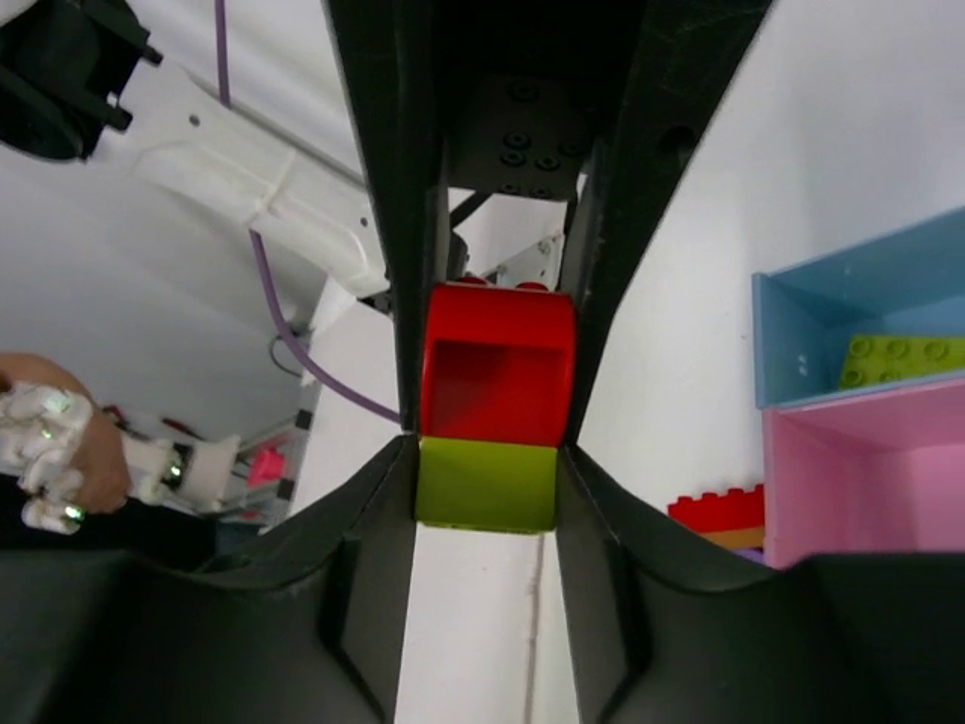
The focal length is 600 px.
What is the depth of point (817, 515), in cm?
27.3
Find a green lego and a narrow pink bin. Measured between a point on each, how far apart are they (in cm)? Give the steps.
Green lego: pixel (477, 486), depth ≈ 13.4 cm
Narrow pink bin: pixel (866, 468), depth ≈ 29.4 cm
Gap in the image plane ≈ 19.1 cm
Depth gap = 29.4 − 13.4 = 16.0 cm
Distance = √(gap in the image plane² + depth gap²) = √(19.1² + 16.0²) = 24.9 cm
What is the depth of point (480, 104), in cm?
14.7
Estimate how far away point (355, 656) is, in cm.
7.8
